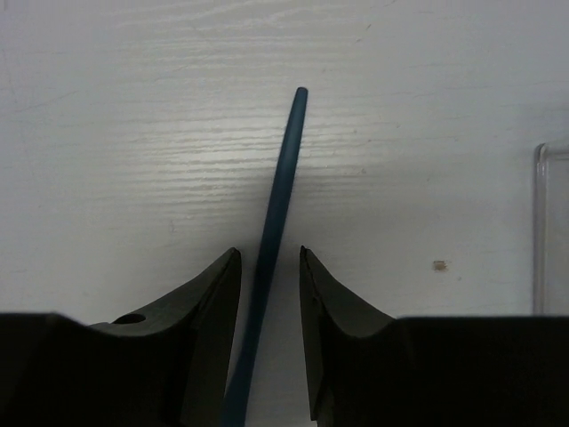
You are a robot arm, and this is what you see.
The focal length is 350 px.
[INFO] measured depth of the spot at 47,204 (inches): 5.7
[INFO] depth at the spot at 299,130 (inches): 5.8
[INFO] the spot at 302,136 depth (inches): 5.8
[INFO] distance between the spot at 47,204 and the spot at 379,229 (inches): 5.6
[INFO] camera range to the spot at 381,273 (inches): 6.1
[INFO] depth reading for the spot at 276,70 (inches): 5.7
